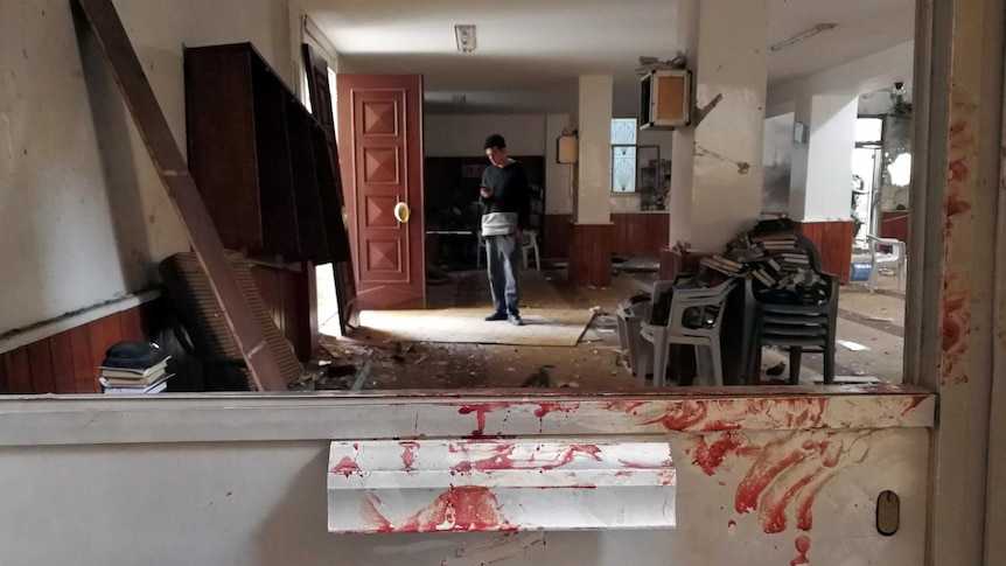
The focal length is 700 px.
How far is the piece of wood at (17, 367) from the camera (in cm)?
169.6
